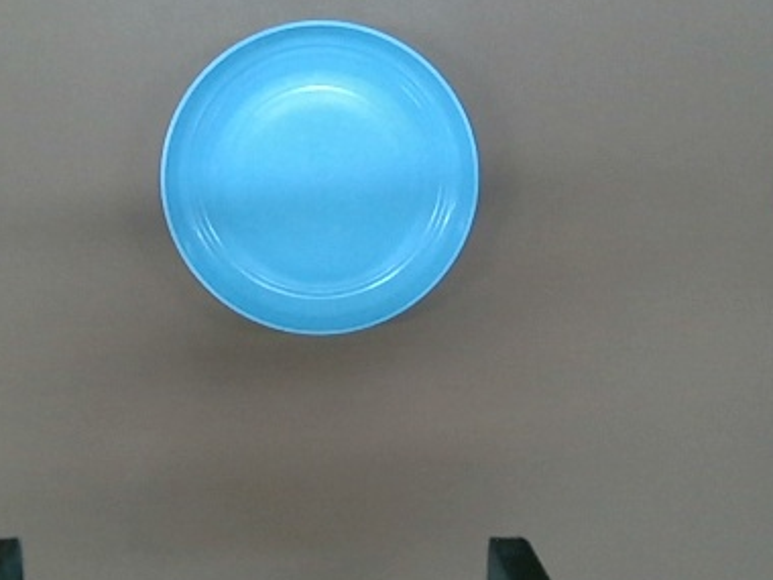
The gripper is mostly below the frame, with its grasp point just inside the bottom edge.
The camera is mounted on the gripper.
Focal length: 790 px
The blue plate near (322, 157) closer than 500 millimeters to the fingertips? Yes.
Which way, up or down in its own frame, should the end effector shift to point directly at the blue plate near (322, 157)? Up.
